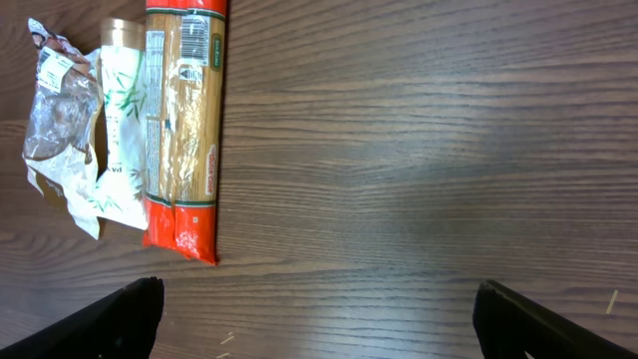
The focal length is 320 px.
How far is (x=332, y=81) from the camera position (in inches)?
11.36

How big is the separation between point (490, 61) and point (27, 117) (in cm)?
56.1

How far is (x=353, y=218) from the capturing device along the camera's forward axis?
293mm

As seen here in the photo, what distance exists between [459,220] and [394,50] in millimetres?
151

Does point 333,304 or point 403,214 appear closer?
point 403,214

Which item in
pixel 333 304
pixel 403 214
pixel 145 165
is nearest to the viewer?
pixel 403 214

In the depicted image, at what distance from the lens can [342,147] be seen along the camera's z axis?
0.291m

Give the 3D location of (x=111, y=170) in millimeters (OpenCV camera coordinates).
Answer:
(-213, -8, 334)

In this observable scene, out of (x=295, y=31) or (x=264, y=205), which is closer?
(x=295, y=31)

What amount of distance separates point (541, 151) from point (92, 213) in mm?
456

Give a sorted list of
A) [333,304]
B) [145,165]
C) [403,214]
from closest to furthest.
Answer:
[403,214] < [333,304] < [145,165]

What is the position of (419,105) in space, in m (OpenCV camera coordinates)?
(0.085, -0.060, 0.266)

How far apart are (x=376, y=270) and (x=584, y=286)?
154mm

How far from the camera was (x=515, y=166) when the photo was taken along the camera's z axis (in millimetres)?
246

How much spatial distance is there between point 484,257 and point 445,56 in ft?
0.539

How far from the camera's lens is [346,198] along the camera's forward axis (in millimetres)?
294

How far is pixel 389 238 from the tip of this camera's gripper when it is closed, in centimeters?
20.1

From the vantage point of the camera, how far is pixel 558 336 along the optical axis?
0.063 meters

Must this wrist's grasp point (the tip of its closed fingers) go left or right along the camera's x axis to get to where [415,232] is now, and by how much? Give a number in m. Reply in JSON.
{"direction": "right", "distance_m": 0.085}

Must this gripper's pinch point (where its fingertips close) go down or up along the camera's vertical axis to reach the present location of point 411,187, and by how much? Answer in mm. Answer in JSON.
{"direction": "up", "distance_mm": 26}

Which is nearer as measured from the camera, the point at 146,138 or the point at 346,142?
the point at 346,142

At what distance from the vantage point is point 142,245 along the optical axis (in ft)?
1.270

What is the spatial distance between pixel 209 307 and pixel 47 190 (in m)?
0.276

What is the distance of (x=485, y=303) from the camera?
8.8 centimetres

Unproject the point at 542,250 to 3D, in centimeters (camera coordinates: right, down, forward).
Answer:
(17.3, 5.5, 24.4)

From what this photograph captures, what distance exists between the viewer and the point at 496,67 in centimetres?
24.4

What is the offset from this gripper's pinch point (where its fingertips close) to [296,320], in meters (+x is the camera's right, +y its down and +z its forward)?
(-0.019, 0.108, 0.228)
